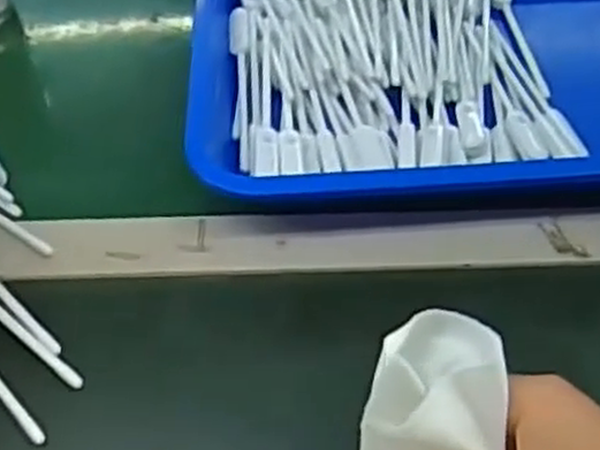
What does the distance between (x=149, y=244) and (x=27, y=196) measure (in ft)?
0.84

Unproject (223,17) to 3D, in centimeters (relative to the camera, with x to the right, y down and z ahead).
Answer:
(-5.3, -14.4, 58.9)

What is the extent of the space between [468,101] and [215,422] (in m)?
0.25

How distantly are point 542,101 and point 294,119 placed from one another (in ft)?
0.53

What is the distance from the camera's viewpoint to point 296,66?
0.55 metres

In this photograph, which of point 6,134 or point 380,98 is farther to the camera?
point 6,134

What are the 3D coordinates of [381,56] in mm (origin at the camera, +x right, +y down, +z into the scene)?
(53, -109, 547)

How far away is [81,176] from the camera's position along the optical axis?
705 mm

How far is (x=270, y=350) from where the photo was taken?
44.1 centimetres

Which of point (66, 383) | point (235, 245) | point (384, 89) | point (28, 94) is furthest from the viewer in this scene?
point (28, 94)

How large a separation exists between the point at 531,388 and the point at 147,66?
1.531 ft

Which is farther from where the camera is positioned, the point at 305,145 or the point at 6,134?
the point at 6,134

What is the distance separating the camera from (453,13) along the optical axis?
58.6 centimetres

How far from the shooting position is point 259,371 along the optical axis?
435mm

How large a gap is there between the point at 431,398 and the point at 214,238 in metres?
0.20

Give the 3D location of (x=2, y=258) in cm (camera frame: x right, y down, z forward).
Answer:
(-16.4, 1.8, 48.6)

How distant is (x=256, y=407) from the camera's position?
423mm

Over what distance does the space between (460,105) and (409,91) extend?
33 mm

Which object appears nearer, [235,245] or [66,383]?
[66,383]

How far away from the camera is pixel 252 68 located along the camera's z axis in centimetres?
55.7

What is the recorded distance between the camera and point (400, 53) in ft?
1.82

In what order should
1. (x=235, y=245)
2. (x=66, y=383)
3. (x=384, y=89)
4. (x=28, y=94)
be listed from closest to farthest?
(x=66, y=383), (x=235, y=245), (x=384, y=89), (x=28, y=94)

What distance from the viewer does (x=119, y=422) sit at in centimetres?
42.5
